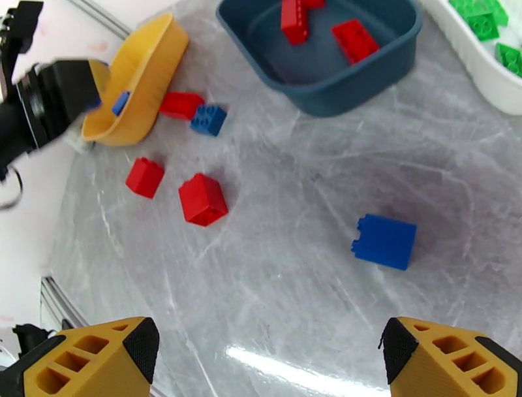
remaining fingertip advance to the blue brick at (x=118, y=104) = 34.4 cm
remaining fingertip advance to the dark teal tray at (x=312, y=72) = 24.0 cm
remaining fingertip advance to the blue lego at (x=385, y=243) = 8.1 cm
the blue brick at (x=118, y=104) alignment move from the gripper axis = 24.1 cm left / 5.1 cm up
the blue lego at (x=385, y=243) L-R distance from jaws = 7.6 cm right
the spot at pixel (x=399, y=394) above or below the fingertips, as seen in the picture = below
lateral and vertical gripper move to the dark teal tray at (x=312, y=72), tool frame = 4.5 cm right / 8.3 cm up
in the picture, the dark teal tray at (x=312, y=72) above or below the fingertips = above
